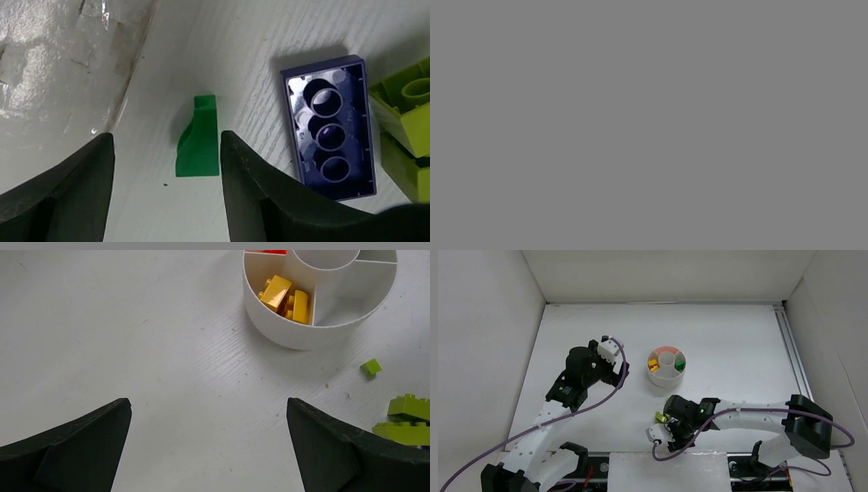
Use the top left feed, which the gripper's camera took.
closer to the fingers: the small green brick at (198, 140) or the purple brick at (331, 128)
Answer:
The small green brick
